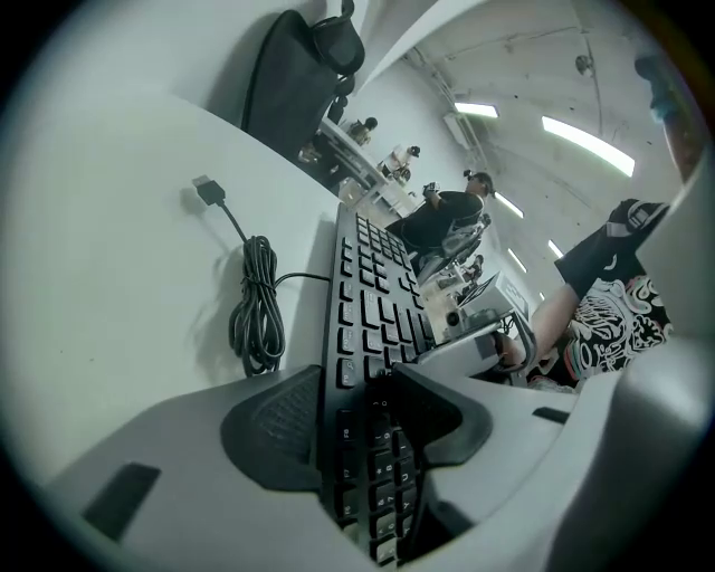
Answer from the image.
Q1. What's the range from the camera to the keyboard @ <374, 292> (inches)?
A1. 5.6 inches

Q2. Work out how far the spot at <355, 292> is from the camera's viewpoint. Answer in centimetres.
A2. 13.4 centimetres

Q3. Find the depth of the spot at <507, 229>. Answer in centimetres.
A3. 406.5 centimetres

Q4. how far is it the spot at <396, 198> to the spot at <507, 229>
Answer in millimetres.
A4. 3815 millimetres

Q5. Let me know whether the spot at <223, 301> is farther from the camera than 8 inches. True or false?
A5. False

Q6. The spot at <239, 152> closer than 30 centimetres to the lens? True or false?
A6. True

